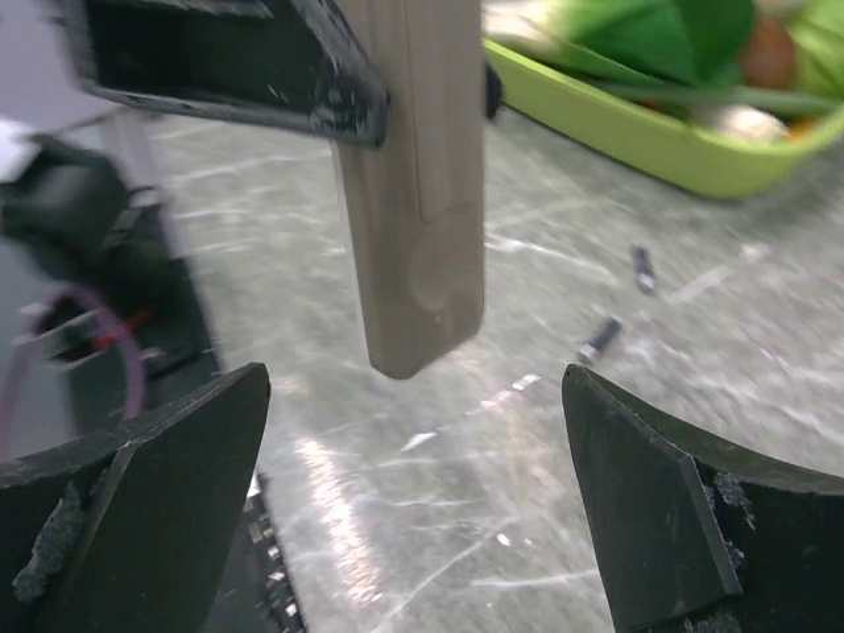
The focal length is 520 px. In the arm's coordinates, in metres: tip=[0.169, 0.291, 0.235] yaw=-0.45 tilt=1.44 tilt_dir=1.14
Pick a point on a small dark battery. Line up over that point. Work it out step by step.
Small dark battery: at (646, 280)
Going straight down, the gripper lands at: (482, 525)
Gap right in the picture ≈ 0.136 m
Gap up in the picture ≈ 0.176 m
Picture right, in the arm's axes = (cos(yaw), sin(yaw)) = (cos(-0.45), sin(-0.45)) = (0.900, -0.435)
Picture up, in the arm's axes = (-sin(yaw), cos(yaw)) = (0.435, 0.900)
Move = gap right × picture right + gap up × picture up = 0.136 × (0.900, -0.435) + 0.176 × (0.435, 0.900) = (0.199, 0.099) m
Target = tip + move = (0.169, 0.291) + (0.199, 0.099) = (0.368, 0.390) m
Distance to move = √(0.199² + 0.099²) = 0.222 m
Lined up to begin with (within 0.02 m)? 0.222 ≥ 0.02, so no
